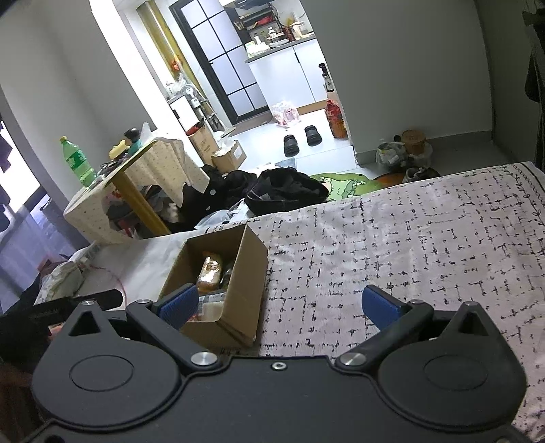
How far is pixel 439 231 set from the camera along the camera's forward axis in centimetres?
37.4

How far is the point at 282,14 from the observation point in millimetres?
2069

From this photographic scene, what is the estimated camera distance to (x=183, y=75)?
2667 millimetres

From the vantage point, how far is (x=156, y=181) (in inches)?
51.18

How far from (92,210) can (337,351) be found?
836 mm

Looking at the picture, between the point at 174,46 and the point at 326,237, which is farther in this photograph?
the point at 174,46

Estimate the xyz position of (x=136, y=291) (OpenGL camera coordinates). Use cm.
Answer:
(-40.3, -18.7, -62.0)

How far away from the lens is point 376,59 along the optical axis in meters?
1.008

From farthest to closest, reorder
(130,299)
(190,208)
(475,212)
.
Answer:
(190,208), (130,299), (475,212)

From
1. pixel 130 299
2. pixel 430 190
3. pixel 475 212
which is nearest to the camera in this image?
pixel 475 212

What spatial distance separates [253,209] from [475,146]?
51.09 inches

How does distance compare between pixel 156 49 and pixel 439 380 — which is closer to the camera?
pixel 439 380

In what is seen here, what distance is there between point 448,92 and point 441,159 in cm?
38.4

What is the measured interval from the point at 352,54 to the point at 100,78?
5.307 feet

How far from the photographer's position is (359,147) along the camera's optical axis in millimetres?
1381

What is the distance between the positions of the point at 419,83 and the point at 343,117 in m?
0.494

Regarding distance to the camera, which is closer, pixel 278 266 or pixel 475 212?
pixel 475 212

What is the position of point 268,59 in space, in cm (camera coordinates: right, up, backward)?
(-10.7, 161.0, -211.5)

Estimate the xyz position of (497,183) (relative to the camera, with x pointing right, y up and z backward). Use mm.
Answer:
(431, 81, -362)

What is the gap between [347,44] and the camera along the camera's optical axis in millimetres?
987

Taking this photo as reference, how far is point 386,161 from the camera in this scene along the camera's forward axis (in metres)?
1.199

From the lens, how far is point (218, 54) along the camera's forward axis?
2.544 m

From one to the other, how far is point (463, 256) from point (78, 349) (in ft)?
1.431
